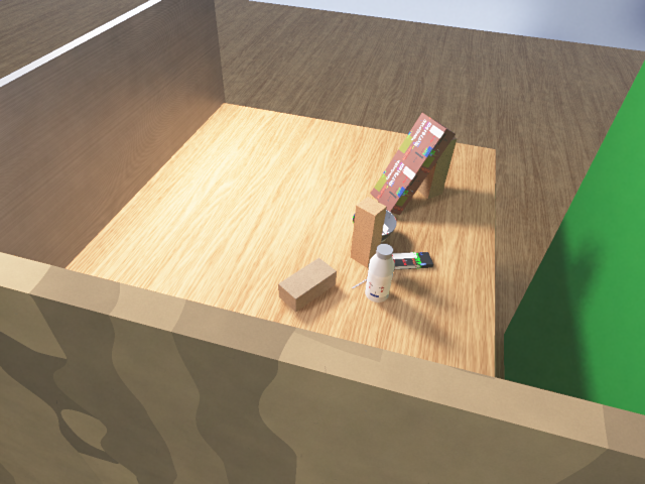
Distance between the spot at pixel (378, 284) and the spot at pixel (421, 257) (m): 0.168
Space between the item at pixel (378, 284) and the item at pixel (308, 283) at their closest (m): 0.063
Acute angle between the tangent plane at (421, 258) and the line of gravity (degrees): 90
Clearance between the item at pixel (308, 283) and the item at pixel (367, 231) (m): 0.080
